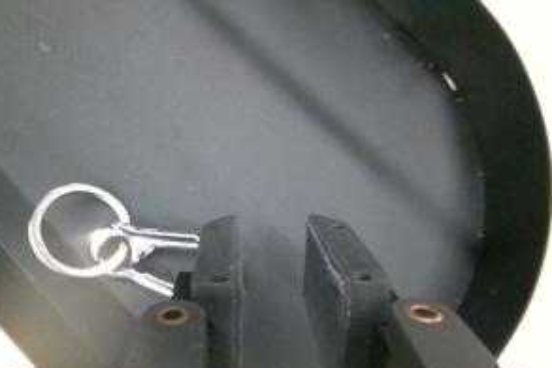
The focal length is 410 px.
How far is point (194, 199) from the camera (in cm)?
13.7
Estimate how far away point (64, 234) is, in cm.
13.7
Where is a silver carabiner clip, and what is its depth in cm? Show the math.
Location: (142, 240)
Edge pixels: (93, 276), (125, 208)
Apparent span = √((125 - 93)² + (276 - 208)²) = 75 px
Real span ≈ 2.5 cm
Depth = focal length × real span / apparent span = 410 × 2.5 / 75 = 13.7 cm
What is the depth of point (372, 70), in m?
0.139
